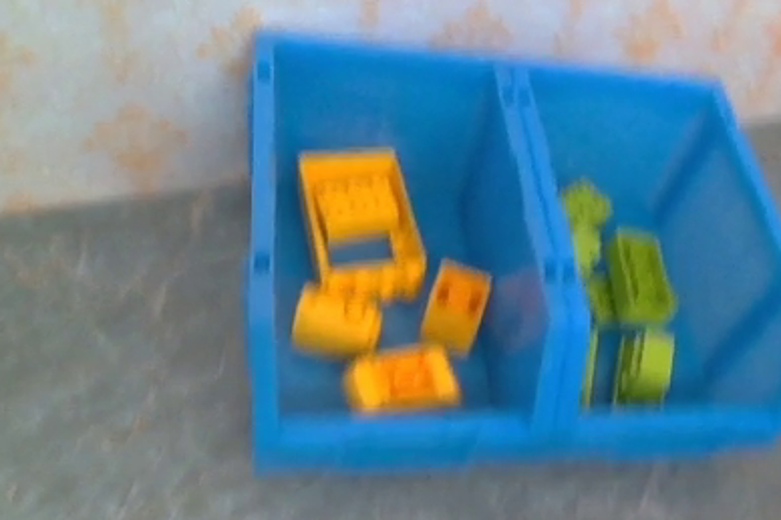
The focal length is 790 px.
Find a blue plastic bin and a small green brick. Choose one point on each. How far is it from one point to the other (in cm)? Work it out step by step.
Blue plastic bin: pixel (490, 136), depth: about 49.6 cm
Small green brick: pixel (645, 359), depth: about 47.5 cm
Offset in the image plane: about 16.8 cm
Depth offset = 49.6 - 47.5 = 2.1 cm
Total distance = sqrt(offset in the image plane^2 + depth offset^2) = sqrt(16.8^2 + 2.1^2) = 16.9 cm
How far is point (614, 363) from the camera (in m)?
0.518
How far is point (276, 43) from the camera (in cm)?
45.1
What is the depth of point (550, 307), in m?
0.396
